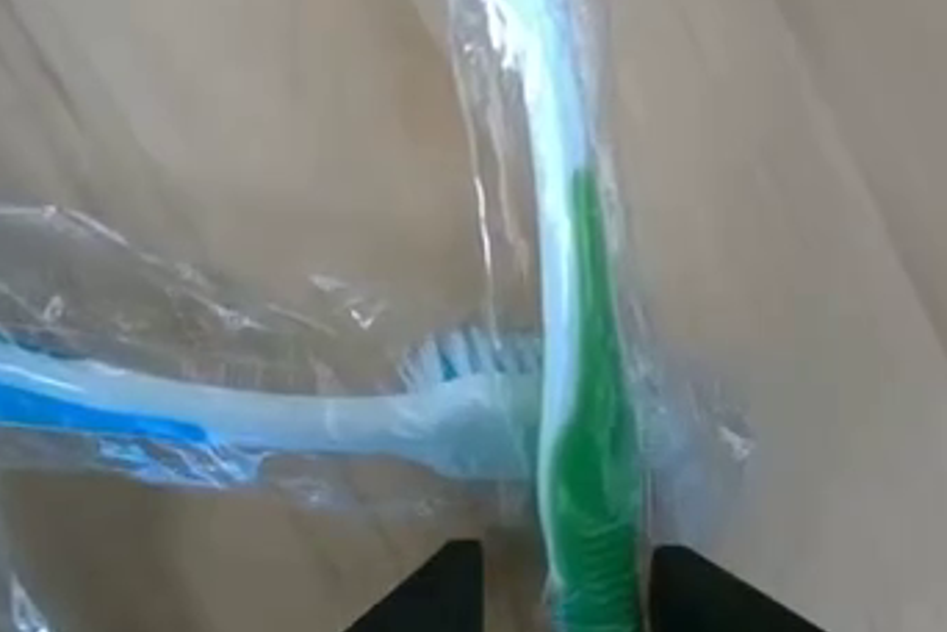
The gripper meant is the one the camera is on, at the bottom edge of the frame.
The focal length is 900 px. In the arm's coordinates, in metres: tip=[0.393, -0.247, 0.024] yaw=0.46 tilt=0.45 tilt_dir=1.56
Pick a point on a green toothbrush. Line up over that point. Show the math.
Green toothbrush: pixel (574, 356)
Going straight down, the gripper lands at: (573, 602)
Offset right in the image ≈ -0.003 m
Offset up in the image ≈ 0.028 m
Image right, in the arm's axes = (cos(yaw), sin(yaw)) = (cos(0.46), sin(0.46)) = (0.896, 0.444)
Image up, in the arm's axes = (-sin(yaw), cos(yaw)) = (-0.444, 0.896)
Move = offset right * image right + offset up * image up = -0.003 * (0.896, 0.444) + 0.028 * (-0.444, 0.896) = (-0.015, 0.024) m
Target = tip + move = (0.393, -0.247) + (-0.015, 0.024) = (0.378, -0.223) m
Distance to move = sqrt((-0.015)^2 + 0.024^2) = 0.028 m
Lined up before moving (within 0.02 m)? 0.028 >= 0.02, so no
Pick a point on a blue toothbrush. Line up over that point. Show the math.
Blue toothbrush: pixel (15, 395)
Going straight down, the gripper lands at: (573, 602)
Offset right in the image ≈ -0.060 m
Offset up in the image ≈ 0.023 m
Image right, in the arm's axes = (cos(yaw), sin(yaw)) = (cos(0.46), sin(0.46)) = (0.896, 0.444)
Image up, in the arm's axes = (-sin(yaw), cos(yaw)) = (-0.444, 0.896)
Move = offset right * image right + offset up * image up = -0.060 * (0.896, 0.444) + 0.023 * (-0.444, 0.896) = (-0.064, -0.006) m
Target = tip + move = (0.393, -0.247) + (-0.064, -0.006) = (0.329, -0.253) m
Distance to move = sqrt((-0.064)^2 + (-0.006)^2) = 0.064 m
Lined up before moving (within 0.02 m)? 0.064 >= 0.02, so no
